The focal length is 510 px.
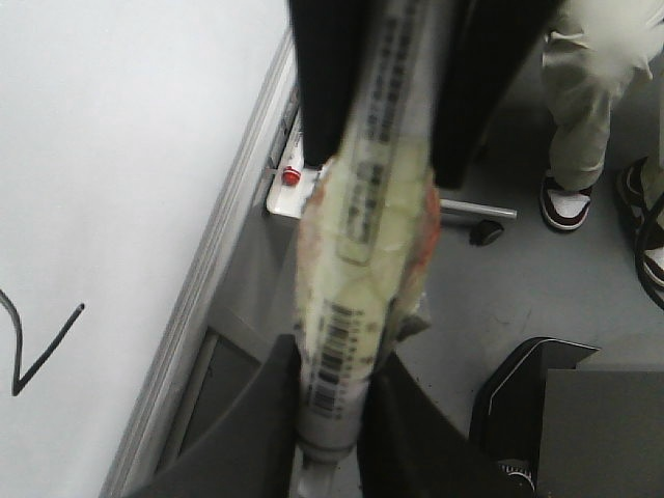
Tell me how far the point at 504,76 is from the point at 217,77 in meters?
0.24

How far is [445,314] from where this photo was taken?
106.3 cm

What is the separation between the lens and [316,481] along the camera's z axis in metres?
0.10

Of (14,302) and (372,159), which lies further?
(14,302)

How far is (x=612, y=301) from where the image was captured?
1.03 metres

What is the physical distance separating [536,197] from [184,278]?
3.396 feet

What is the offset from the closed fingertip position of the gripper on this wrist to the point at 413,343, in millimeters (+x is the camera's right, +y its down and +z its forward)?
(165, 203, 928)

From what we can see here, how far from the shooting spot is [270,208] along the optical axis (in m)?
0.43

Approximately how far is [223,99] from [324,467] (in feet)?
0.75

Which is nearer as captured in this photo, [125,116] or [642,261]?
[125,116]

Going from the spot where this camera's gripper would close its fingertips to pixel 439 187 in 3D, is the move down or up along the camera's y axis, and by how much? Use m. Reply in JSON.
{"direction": "up", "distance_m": 0.040}

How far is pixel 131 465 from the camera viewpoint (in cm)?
22.9

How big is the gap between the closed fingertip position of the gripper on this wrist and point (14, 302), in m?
0.15

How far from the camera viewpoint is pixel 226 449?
2.76 inches

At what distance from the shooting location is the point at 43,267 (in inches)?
8.31

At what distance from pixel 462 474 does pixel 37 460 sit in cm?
20.2

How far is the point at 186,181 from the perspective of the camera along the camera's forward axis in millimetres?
264

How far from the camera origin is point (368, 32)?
70 mm

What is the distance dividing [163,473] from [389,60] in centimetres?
6.1

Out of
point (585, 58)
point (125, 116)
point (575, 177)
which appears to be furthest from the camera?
point (575, 177)

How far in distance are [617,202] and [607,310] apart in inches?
9.69

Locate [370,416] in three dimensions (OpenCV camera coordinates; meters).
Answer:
(0.007, 0.034, 0.092)

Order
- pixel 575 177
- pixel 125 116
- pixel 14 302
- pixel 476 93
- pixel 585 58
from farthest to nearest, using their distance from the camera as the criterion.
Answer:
pixel 575 177
pixel 585 58
pixel 125 116
pixel 14 302
pixel 476 93

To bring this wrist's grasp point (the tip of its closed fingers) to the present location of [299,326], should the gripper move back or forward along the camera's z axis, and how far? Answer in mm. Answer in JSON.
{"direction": "back", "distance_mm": 21}

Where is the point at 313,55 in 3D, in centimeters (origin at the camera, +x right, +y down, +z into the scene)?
(-0.3, -2.4, 7.2)

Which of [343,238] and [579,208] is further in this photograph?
[579,208]

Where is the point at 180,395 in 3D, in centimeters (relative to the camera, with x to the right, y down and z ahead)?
(-7.4, 8.1, 24.8)
